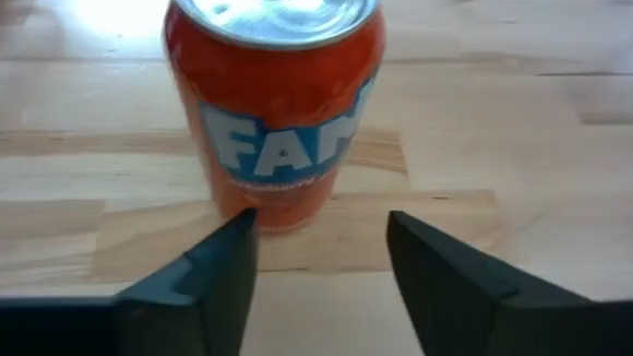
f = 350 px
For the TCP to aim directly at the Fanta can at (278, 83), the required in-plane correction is 13mm left and 44mm up.
